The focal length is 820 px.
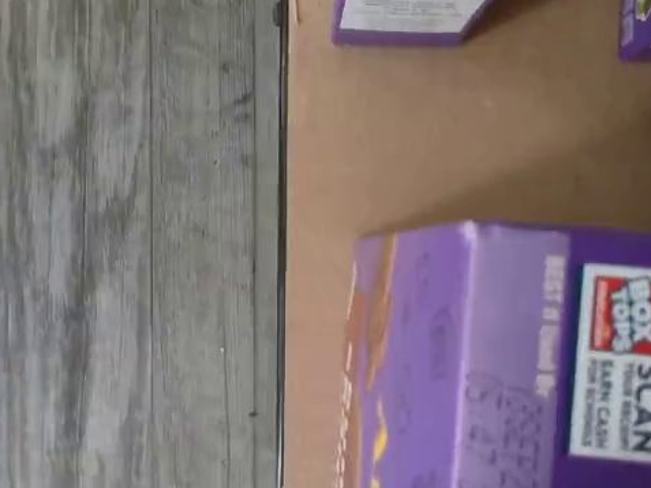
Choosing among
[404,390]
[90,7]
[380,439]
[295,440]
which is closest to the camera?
[404,390]

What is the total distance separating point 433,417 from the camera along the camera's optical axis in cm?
12.1

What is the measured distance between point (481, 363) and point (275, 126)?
282 mm

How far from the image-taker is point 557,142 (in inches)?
12.18

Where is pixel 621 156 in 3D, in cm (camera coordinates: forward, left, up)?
(30.9, -10.9, 3.2)

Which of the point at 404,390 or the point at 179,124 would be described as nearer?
the point at 404,390

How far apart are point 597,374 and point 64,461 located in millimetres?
317

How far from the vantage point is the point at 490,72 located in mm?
309

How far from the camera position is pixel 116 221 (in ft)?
1.226

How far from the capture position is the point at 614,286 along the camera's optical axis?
10.8 cm

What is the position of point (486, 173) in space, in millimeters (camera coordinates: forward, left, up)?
(309, -60, 26)

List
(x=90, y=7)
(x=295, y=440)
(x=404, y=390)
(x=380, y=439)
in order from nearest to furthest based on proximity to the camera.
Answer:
1. (x=404, y=390)
2. (x=380, y=439)
3. (x=295, y=440)
4. (x=90, y=7)

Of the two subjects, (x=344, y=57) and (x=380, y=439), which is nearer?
(x=380, y=439)

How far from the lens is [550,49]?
30.9cm

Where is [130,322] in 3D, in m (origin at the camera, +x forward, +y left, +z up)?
(0.374, 0.089, -0.036)

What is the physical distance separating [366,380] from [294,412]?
0.117 metres

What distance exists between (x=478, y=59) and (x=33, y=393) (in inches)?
9.51

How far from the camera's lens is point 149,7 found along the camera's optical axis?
37.5 cm

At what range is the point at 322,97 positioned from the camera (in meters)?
0.309

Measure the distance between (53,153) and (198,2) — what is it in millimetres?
95

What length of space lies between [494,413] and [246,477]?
0.943ft

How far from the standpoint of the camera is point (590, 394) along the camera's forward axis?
107mm
